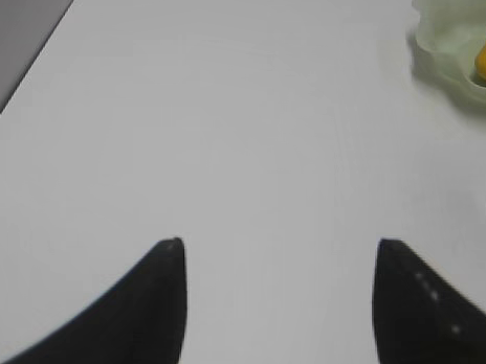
Q1. Under 80 centimeters from the camera, the spot at pixel 11,235? Write 1 for yes and 0 for no.
A1. 1

Q2. Work out how far the plate near 446,30 is from the camera's viewpoint.
A2. 57.8 centimeters

Q3. Find the distance between the spot at pixel 164,130 and the camera.
A3. 49.3 centimeters

Q4. Please tell me the depth of the spot at pixel 268,196 as seen from the camera.
A4. 44.3 centimeters

Q5. Work out how far the plate near 446,30 is from the spot at pixel 11,235.
A5. 49.6 centimeters

Q6. Range to the spot at pixel 84,77?
A6. 54.1 centimeters

